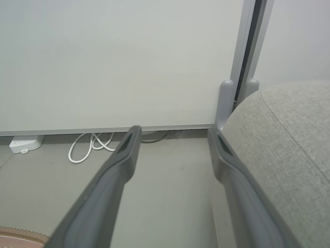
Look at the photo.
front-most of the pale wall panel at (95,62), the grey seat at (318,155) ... The grey seat.
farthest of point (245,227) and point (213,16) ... Point (213,16).
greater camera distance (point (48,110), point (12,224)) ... Point (48,110).
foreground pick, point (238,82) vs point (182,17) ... Point (182,17).
